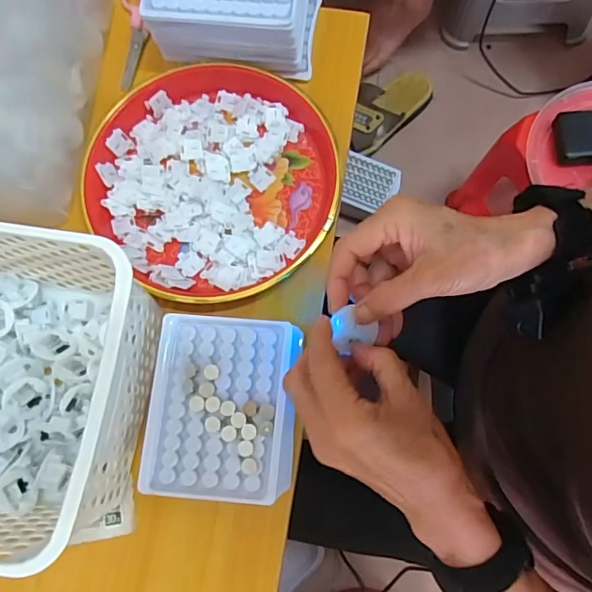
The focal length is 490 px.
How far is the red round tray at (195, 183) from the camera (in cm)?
43.6
